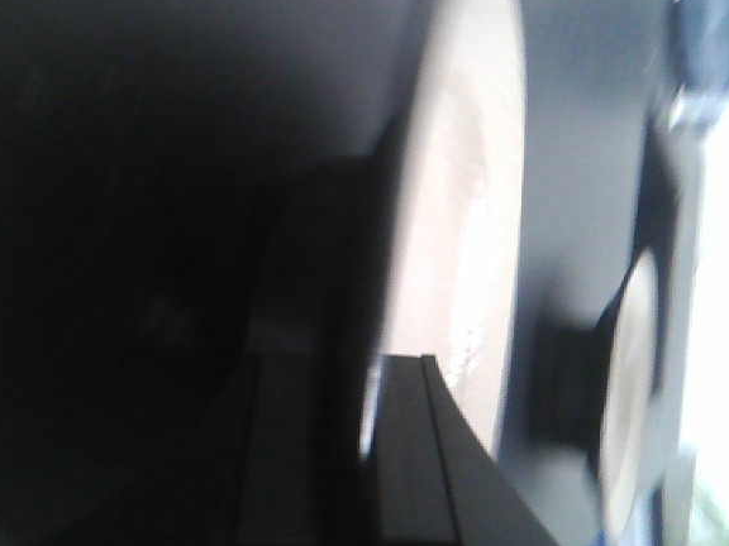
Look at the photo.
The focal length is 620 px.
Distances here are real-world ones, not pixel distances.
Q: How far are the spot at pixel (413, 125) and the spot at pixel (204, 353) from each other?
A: Roughly 101 mm.
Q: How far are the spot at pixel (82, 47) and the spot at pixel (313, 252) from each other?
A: Roughly 73 mm.
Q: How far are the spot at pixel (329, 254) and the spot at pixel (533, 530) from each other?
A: Roughly 79 mm.
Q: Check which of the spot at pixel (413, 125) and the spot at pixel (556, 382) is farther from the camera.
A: The spot at pixel (556, 382).
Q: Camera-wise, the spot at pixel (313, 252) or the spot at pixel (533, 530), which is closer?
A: The spot at pixel (533, 530).
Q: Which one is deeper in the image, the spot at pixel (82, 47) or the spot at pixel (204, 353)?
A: The spot at pixel (204, 353).
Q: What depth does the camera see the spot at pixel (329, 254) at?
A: Roughly 139 mm.
